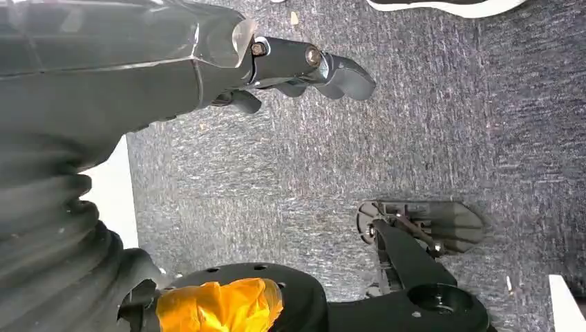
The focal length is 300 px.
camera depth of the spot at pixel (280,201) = 78.5cm
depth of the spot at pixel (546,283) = 47.1cm
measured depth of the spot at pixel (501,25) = 47.6cm
